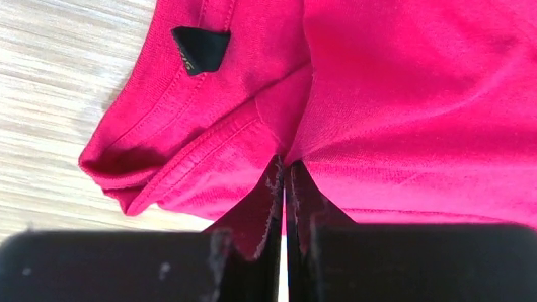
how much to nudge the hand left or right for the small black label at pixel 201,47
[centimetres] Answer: left: 2.7cm
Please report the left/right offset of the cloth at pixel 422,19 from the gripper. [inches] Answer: right: 1.6in
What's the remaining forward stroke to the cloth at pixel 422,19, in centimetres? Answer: about 1.7cm
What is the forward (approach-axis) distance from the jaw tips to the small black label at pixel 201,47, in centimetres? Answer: about 1.7cm
